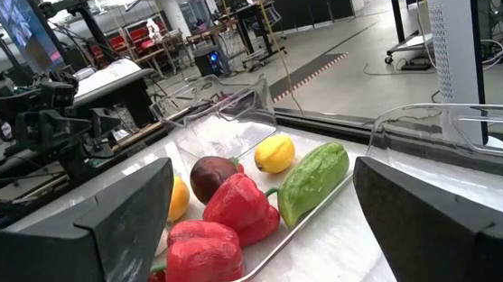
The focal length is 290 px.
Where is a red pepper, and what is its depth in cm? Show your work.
Pixel: (237, 208)
Endpoints: (217, 191), (271, 232)
Apparent size = sqrt((271 - 217)^2 + (232 - 191)^2) = 68 px
True size: about 7.4 cm
Distance from the camera = focal length * true size / apparent size = 290 * 7.4 / 68 = 31.6 cm
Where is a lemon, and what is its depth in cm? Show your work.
Pixel: (275, 148)
Endpoints: (255, 159), (294, 149)
Apparent size = sqrt((294 - 255)^2 + (159 - 149)^2) = 40 px
True size: about 5.9 cm
Distance from the camera = focal length * true size / apparent size = 290 * 5.9 / 40 = 42.8 cm
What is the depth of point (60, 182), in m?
0.759
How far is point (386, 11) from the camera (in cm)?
524.5
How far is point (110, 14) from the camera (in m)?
4.927
